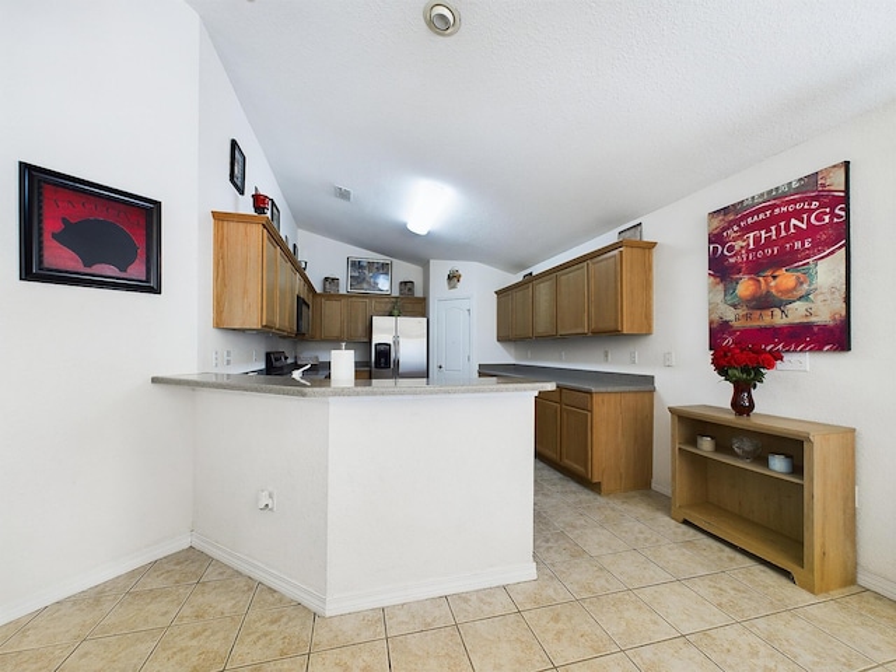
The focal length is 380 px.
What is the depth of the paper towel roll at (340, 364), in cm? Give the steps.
Endpoints: (342, 348), (342, 383)
Physical size ≈ 17.1 cm
Size in pixels = 383 - 348 = 35 px
Depth = focal length × physical size / size in pixels = 380 × 17.1 / 35 = 185.7 cm
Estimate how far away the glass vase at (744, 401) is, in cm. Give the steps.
Endpoints: (742, 381), (743, 416)
Physical size ≈ 21.5 cm
Size in pixels = √((743 - 742)² + (416 - 381)²) = 35 px
Depth = focal length × physical size / size in pixels = 380 × 21.5 / 35 = 233.4 cm
